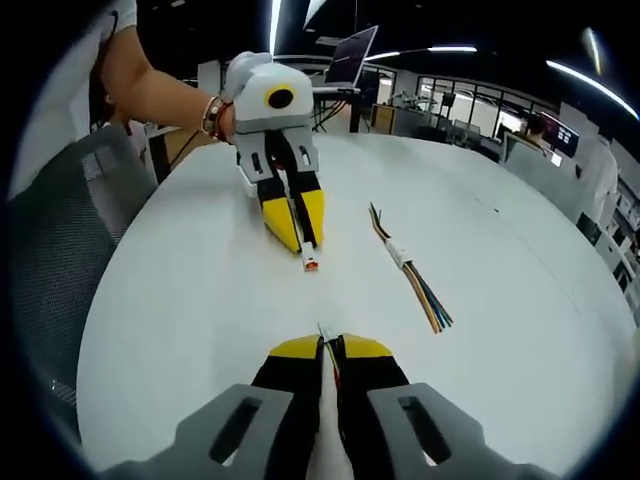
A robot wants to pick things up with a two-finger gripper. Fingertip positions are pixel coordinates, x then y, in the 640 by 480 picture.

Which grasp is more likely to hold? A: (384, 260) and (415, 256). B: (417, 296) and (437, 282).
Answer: A

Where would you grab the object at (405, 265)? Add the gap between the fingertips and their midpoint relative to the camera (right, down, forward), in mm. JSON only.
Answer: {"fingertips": [[386, 264], [414, 257]], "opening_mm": 32, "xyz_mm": [66, 16, 181]}

